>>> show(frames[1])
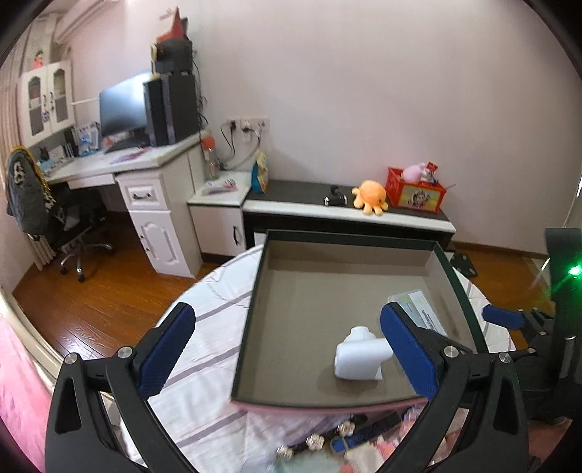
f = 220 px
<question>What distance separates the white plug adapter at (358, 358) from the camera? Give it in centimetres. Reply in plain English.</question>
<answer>The white plug adapter at (358, 358) appears at a camera distance of 18.1 cm.</answer>
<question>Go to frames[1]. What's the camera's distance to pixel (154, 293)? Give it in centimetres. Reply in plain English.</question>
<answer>Pixel (154, 293) sits 111.6 cm from the camera.</answer>
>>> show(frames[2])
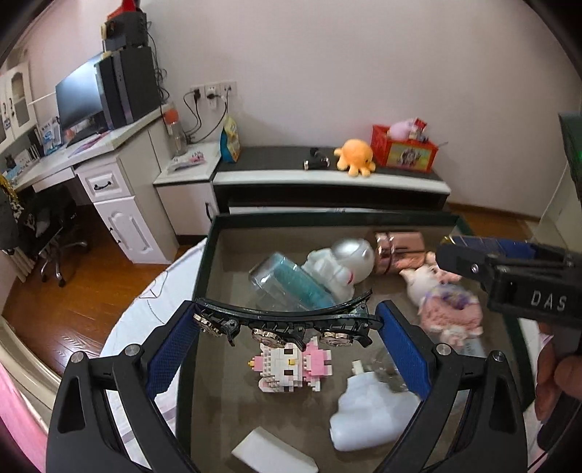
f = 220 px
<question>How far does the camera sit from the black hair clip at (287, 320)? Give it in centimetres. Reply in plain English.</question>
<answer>In camera coordinates, the black hair clip at (287, 320) has a depth of 9.7 cm.</answer>
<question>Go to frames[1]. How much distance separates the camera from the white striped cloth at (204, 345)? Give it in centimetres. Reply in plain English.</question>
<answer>Seen from the camera, the white striped cloth at (204, 345) lies at a depth of 23.2 cm.</answer>
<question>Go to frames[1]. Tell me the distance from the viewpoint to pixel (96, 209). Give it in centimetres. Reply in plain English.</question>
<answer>The z-distance from the camera to pixel (96, 209) is 116.3 cm.</answer>
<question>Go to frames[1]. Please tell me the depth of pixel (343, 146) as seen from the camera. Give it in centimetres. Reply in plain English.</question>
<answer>The range from the camera to pixel (343, 146) is 118.0 cm.</answer>
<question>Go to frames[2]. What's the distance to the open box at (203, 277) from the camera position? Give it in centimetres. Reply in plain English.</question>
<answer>Along the camera's viewing axis, the open box at (203, 277) is 16.5 cm out.</answer>
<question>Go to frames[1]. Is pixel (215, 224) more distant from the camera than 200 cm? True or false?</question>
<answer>false</answer>
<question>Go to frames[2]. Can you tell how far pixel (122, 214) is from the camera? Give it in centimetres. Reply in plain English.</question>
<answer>Measured from the camera, pixel (122, 214) is 81.5 cm away.</answer>
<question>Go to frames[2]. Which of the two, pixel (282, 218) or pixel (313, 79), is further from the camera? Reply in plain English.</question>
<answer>Of the pair pixel (282, 218) and pixel (313, 79), the one farther out is pixel (313, 79).</answer>
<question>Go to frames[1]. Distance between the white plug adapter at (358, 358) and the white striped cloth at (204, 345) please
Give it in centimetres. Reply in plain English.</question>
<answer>Measured point to point, the white plug adapter at (358, 358) and the white striped cloth at (204, 345) are 17.3 cm apart.</answer>
